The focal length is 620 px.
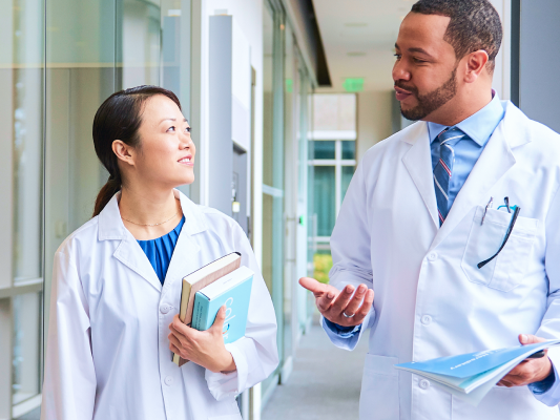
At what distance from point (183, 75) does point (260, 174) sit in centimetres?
199

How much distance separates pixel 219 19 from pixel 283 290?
3.72 metres

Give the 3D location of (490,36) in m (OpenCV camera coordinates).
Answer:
(0.53, -0.44, 1.55)

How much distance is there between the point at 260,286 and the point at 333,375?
518 centimetres

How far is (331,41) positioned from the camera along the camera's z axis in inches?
367

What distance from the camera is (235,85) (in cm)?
388

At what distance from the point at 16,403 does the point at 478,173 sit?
4.55 ft

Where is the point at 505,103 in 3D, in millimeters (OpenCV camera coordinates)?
(614, -290, 1669)

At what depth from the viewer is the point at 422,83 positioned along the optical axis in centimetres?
152

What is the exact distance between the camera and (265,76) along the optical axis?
5483 millimetres

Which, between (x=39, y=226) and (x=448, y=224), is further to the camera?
(x=39, y=226)

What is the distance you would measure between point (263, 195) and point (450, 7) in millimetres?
3983

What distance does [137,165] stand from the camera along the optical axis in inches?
67.7

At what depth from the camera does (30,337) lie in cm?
181

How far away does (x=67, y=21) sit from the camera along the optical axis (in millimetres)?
1987

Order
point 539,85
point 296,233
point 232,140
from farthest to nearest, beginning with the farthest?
point 296,233 → point 232,140 → point 539,85

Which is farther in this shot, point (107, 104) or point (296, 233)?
point (296, 233)

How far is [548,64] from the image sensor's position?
2.29 meters

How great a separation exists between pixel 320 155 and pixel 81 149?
11.4 metres

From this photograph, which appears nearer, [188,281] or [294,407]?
[188,281]

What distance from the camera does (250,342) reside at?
167cm

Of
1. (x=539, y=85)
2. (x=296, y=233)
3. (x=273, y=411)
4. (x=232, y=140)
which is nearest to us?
(x=539, y=85)

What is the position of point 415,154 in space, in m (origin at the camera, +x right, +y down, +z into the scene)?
(0.36, -0.15, 1.63)
